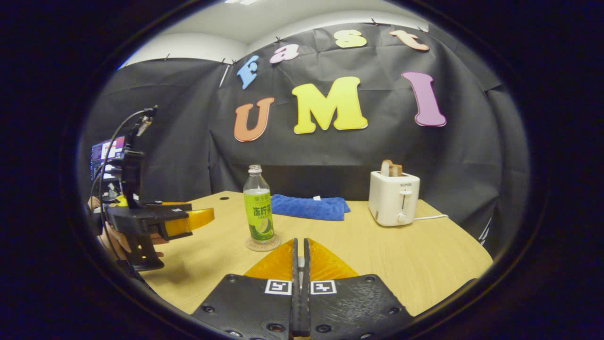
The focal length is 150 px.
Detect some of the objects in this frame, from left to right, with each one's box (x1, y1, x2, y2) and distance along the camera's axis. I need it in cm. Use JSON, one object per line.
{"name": "orange letter", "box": [234, 97, 274, 142], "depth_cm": 87.3}
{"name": "blue letter", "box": [237, 55, 259, 90], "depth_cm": 87.8}
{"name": "green labeled bottle", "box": [243, 165, 275, 246], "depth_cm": 30.4}
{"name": "round coaster", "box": [245, 235, 281, 252], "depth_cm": 32.9}
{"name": "blue towel", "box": [271, 194, 350, 221], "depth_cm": 55.2}
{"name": "yellow letter", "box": [292, 76, 368, 134], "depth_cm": 59.8}
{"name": "white toaster", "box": [368, 171, 420, 226], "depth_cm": 35.3}

